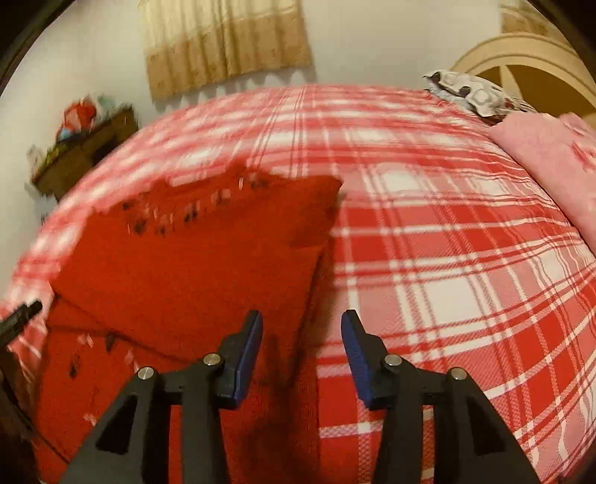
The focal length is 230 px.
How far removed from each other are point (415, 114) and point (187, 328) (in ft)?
2.171

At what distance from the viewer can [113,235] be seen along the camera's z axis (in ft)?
0.784

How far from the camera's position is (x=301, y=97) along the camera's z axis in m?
0.678

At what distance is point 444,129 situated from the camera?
0.389 meters

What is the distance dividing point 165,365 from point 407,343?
0.560ft

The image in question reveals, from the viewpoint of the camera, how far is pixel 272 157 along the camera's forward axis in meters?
0.320

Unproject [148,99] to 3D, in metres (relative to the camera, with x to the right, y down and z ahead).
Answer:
(-1.499, -1.544, 1.466)

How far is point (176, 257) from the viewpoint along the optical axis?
19.3 centimetres

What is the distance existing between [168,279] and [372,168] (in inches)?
10.72

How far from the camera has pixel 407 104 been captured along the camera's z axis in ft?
1.799

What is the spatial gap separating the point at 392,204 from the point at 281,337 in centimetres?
17.9

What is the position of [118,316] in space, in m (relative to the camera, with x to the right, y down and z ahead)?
(-0.165, 0.054, 0.152)

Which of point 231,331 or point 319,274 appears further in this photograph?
point 319,274

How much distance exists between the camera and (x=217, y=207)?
0.766 feet

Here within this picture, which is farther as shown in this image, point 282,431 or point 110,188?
point 110,188

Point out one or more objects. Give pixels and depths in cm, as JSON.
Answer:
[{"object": "red sweater", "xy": [194, 268], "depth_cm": 17.9}]

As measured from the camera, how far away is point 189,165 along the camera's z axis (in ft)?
1.169

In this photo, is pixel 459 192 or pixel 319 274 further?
pixel 459 192
